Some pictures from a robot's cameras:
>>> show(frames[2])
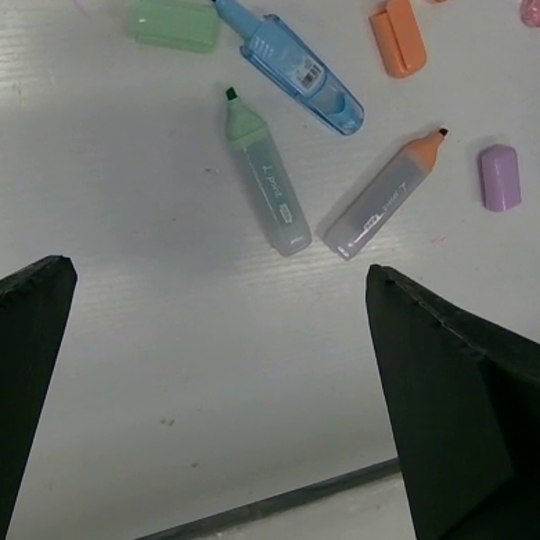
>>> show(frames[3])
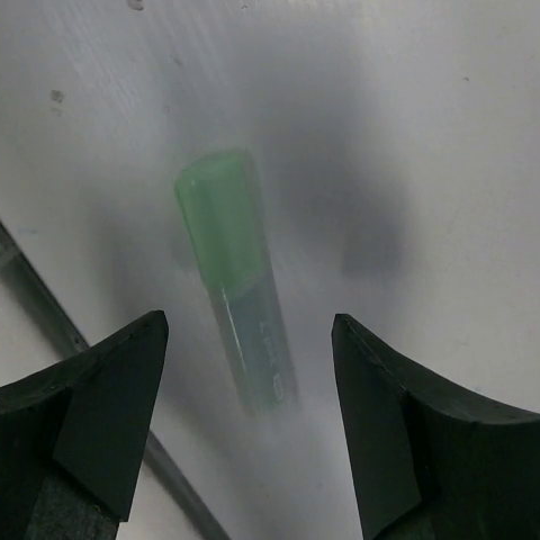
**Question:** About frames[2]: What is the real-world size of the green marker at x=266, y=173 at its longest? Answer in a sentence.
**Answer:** The longest measurement of the green marker at x=266, y=173 is around 4.1 inches.

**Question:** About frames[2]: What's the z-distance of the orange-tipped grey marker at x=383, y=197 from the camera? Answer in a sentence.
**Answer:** The orange-tipped grey marker at x=383, y=197 lies at roughly 13.1 inches from the camera.

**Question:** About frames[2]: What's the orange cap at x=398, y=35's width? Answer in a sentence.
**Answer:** Side to side, the width of the orange cap at x=398, y=35 is about 0.9 inches.

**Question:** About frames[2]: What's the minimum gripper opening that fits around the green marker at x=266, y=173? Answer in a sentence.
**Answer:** The green marker at x=266, y=173 measures 0.9 inches across.

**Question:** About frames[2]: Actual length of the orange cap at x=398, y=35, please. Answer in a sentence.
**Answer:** The overall length of the orange cap at x=398, y=35 works out to 1.7 inches.

